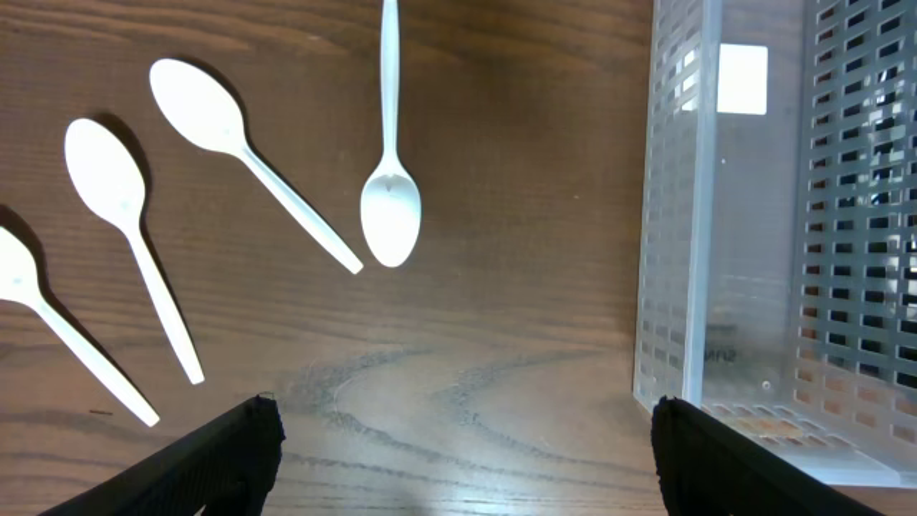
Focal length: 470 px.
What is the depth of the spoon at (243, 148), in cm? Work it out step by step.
True size ≈ 15.1 cm
Edges: (153, 66), (339, 236)
Size in pixels = √((339 - 153)² + (236 - 66)²) = 252 px
Distance from the camera = focal length × true size / size in pixels = 470 × 15.1 / 252 = 28.2 cm
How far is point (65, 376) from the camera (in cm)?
28.4
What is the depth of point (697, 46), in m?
0.234
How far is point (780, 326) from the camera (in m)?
0.307
